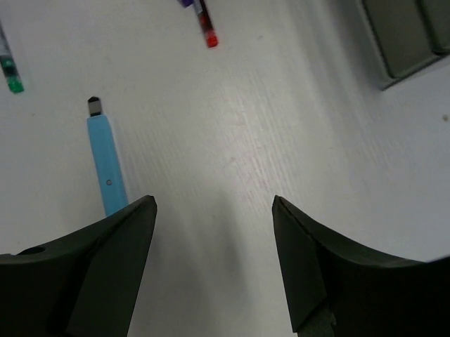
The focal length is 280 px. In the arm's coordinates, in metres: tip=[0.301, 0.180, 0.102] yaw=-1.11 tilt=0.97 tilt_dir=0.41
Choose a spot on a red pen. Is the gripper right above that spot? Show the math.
Red pen: at (211, 38)
Spot straight below the gripper: (210, 199)
Error right in the picture ≈ -0.001 m
Error up in the picture ≈ 0.139 m
Picture right, in the arm's axes = (cos(yaw), sin(yaw)) = (cos(-1.11), sin(-1.11)) = (0.445, -0.896)
Picture up, in the arm's axes = (-sin(yaw), cos(yaw)) = (0.896, 0.445)
Move = error right * picture right + error up * picture up = -0.001 * (0.445, -0.896) + 0.139 * (0.896, 0.445) = (0.124, 0.063) m
Target = tip + move = (0.301, 0.180) + (0.124, 0.063) = (0.425, 0.243) m
Distance to move = sqrt(0.124^2 + 0.063^2) = 0.139 m
Lined up (within 0.02 m)? 0.139 >= 0.02, so no
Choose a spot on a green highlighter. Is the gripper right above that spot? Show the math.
Green highlighter: at (13, 81)
Spot straight below the gripper: (210, 199)
Error right in the picture ≈ -0.165 m
Error up in the picture ≈ 0.097 m
Picture right, in the arm's axes = (cos(yaw), sin(yaw)) = (cos(-1.11), sin(-1.11)) = (0.445, -0.896)
Picture up, in the arm's axes = (-sin(yaw), cos(yaw)) = (0.896, 0.445)
Move = error right * picture right + error up * picture up = -0.165 * (0.445, -0.896) + 0.097 * (0.896, 0.445) = (0.013, 0.191) m
Target = tip + move = (0.301, 0.180) + (0.013, 0.191) = (0.314, 0.371) m
Distance to move = sqrt(0.013^2 + 0.191^2) = 0.191 m
Lined up (within 0.02 m)? 0.191 >= 0.02, so no
